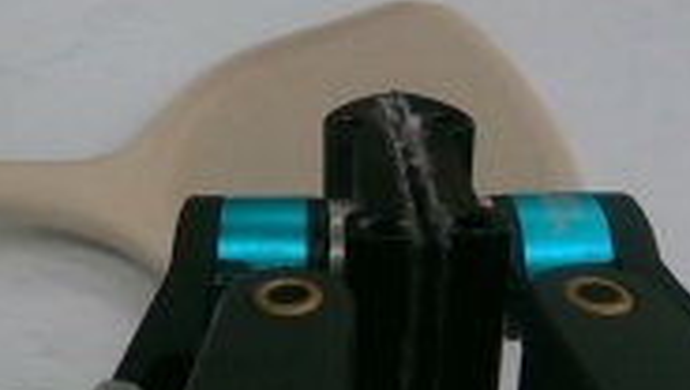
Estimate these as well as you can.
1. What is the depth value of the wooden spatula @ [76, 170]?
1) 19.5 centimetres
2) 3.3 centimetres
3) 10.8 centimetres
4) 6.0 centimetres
1)
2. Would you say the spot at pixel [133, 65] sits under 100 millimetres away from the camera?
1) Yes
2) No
2)
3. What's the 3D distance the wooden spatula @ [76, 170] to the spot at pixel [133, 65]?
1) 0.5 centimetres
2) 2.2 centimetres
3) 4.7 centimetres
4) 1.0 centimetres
3)
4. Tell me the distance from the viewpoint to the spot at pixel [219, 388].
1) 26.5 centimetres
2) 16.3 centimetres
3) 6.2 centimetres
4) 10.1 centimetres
3)
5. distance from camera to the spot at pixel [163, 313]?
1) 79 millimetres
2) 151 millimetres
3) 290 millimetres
1)
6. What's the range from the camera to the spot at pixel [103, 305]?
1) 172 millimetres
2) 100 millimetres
1)
